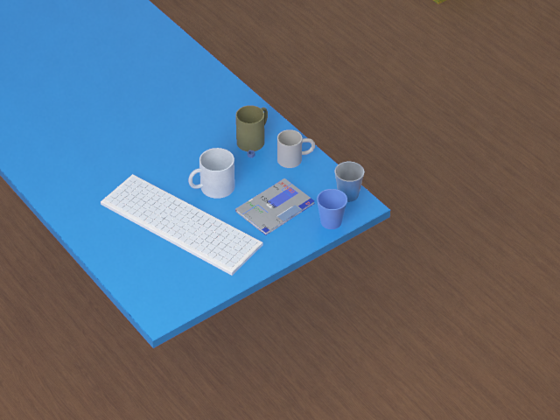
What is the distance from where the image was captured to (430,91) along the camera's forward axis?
5.22 meters

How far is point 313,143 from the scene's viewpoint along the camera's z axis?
12.068ft

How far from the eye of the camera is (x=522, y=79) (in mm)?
5275

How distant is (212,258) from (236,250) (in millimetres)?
67

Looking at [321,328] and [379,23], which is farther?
[379,23]

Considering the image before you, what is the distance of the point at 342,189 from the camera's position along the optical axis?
3.56 m

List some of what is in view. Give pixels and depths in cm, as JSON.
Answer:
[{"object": "mug", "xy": [291, 148], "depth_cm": 363.8}]

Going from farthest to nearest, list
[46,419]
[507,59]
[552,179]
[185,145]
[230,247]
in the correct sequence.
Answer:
[507,59] → [552,179] → [46,419] → [185,145] → [230,247]

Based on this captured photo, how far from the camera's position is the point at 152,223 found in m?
3.51

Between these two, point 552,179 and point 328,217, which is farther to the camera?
point 552,179

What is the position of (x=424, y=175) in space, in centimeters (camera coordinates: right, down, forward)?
(52.1, -12.4, 488.7)

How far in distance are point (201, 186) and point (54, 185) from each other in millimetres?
398

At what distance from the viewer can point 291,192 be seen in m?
3.60

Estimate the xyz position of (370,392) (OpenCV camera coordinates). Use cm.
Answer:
(27.9, 56.3, 419.1)

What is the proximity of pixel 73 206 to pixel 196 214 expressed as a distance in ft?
1.09

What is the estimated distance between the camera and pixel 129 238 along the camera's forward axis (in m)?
3.50

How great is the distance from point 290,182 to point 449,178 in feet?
4.49

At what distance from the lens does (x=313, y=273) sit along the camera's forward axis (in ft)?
14.91
